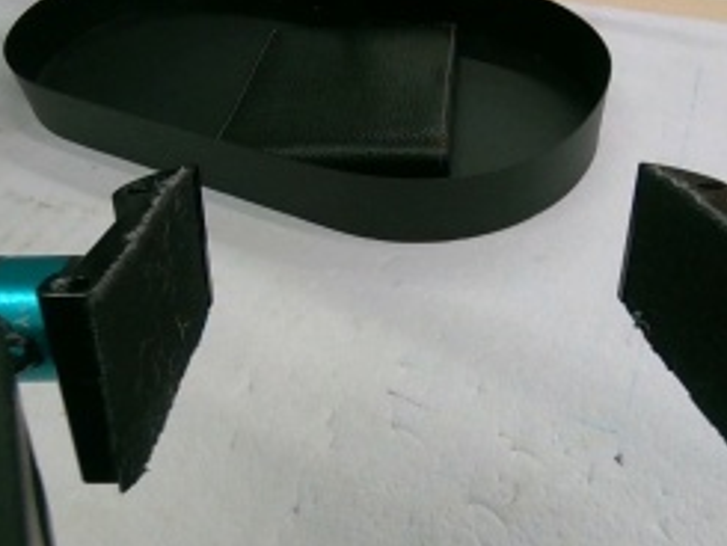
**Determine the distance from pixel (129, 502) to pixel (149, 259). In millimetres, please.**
115 millimetres.

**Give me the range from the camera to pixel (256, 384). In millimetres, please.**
200 millimetres.

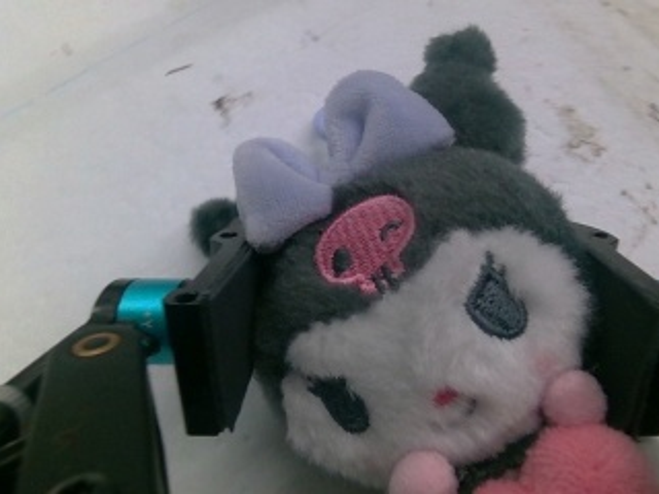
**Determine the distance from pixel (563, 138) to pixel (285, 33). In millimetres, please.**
101 millimetres.

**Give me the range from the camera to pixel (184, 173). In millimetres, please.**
140 millimetres.

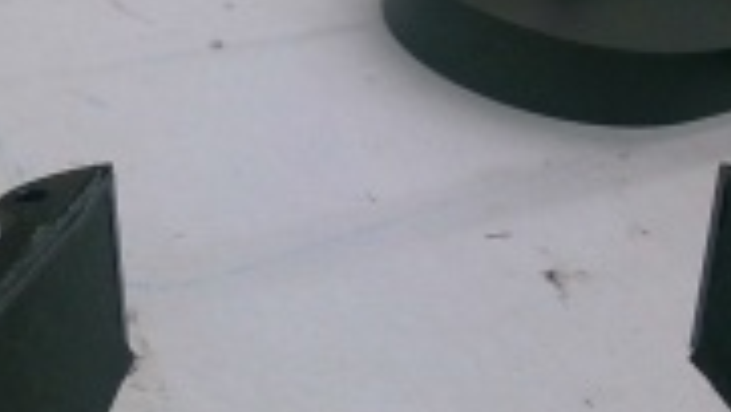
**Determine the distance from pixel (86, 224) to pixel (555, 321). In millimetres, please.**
162 millimetres.

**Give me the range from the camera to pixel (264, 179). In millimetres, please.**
264 millimetres.

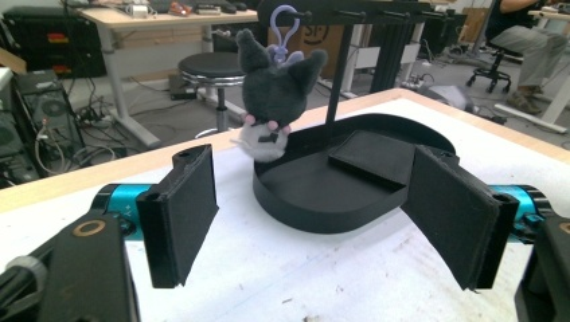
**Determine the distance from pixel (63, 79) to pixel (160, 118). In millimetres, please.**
1033 millimetres.

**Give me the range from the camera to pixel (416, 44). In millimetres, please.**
2416 millimetres.

